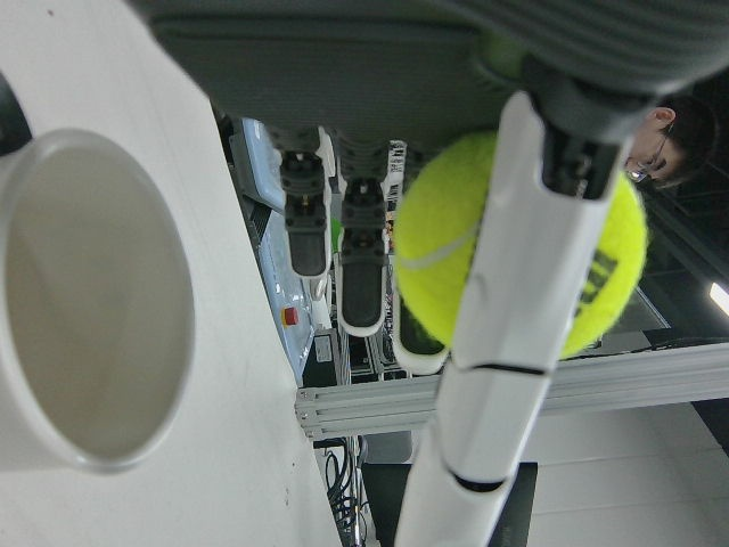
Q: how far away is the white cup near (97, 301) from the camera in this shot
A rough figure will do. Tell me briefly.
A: I'd say 8 in.
